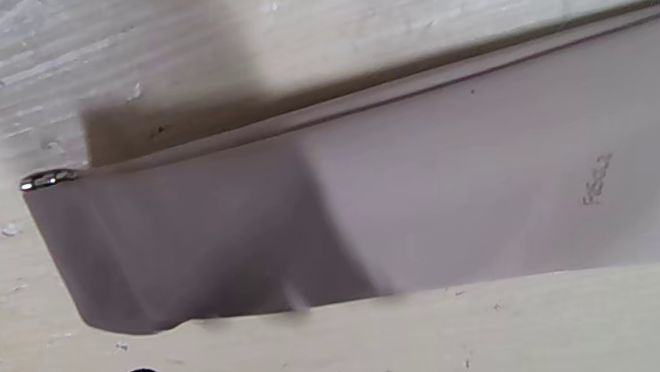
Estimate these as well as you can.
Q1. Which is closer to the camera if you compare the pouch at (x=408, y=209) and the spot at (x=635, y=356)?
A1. Looks like the pouch at (x=408, y=209).

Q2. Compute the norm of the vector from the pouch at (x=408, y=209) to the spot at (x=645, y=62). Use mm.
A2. About 61 mm, straight-line.

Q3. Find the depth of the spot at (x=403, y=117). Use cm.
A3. The camera is 12.4 cm from the spot at (x=403, y=117).

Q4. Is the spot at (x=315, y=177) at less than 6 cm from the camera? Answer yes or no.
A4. no

